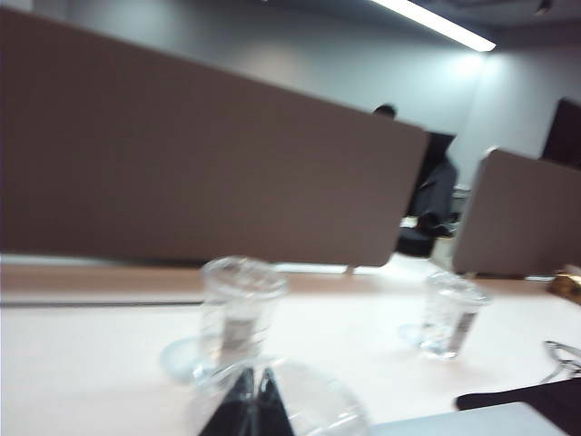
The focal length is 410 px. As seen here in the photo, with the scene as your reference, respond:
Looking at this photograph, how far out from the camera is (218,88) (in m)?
0.643

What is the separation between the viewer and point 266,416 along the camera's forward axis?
8.1 centimetres

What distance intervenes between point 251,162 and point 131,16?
13.297 ft

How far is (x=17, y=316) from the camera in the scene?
1.632 ft

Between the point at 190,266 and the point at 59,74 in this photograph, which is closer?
the point at 59,74

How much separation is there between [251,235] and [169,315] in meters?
0.235

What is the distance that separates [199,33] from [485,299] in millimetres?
4191

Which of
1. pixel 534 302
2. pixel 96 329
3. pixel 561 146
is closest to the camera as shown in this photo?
pixel 96 329

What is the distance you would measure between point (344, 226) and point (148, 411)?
542 mm

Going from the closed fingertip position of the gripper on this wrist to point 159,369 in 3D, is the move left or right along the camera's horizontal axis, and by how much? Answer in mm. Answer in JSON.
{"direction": "left", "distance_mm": 145}

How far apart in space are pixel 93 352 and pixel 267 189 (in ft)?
1.273

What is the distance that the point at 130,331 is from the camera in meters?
0.519

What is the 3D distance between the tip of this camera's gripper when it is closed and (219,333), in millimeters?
343

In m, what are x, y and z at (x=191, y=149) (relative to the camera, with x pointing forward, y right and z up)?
(0.662, -0.172, 0.112)

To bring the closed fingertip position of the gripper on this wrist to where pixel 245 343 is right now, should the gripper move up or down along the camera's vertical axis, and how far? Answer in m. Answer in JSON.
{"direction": "down", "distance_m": 0.090}

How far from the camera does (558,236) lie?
1186 mm

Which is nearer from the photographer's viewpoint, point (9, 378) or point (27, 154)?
point (9, 378)

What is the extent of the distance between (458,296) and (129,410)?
0.447m

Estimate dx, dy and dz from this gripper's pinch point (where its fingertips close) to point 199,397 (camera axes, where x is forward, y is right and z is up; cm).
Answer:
(33.4, -9.3, -14.7)

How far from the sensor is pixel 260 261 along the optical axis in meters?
0.797

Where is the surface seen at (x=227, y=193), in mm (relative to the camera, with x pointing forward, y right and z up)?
(716, -123, 45)

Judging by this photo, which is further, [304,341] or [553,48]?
[553,48]

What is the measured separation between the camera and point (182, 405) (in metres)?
0.413

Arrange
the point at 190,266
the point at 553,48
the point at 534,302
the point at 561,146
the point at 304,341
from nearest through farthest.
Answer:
the point at 304,341
the point at 190,266
the point at 534,302
the point at 561,146
the point at 553,48

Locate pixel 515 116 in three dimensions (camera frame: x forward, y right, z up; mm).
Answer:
(4102, 2147, 1014)

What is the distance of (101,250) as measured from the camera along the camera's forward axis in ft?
2.178

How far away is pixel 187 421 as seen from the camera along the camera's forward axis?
393 millimetres
